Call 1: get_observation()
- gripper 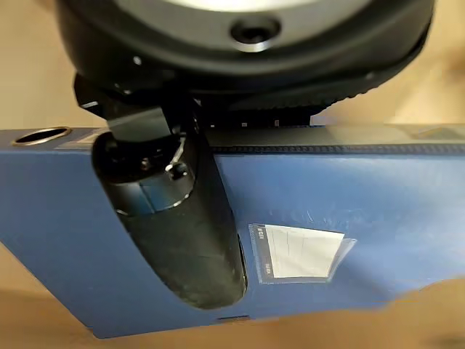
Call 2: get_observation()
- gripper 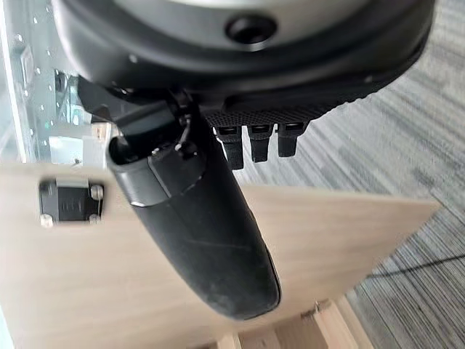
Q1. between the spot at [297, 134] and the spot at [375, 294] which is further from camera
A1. spot at [375, 294]

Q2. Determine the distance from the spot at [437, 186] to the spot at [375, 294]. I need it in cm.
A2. 35.7

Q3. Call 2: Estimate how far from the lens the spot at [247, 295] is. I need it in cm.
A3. 8.2

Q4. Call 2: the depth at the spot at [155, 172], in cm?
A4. 5.6

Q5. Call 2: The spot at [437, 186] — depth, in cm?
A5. 55.3

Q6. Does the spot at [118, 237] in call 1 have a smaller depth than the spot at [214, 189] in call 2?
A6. No.

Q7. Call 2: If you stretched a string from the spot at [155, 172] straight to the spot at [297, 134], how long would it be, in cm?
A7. 11.6

